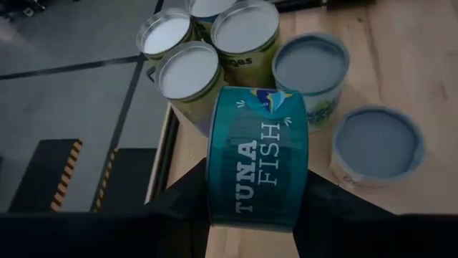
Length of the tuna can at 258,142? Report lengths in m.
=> 0.053
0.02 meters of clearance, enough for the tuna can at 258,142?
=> No.
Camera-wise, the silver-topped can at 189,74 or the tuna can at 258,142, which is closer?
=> tuna can
